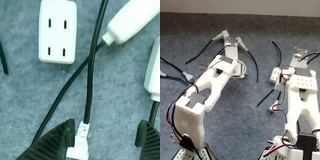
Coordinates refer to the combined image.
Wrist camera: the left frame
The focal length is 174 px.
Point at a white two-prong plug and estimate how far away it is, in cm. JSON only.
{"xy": [78, 145], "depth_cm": 16.9}
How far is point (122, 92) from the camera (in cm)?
16.8
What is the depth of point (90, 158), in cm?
18.5
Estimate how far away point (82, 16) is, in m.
0.155
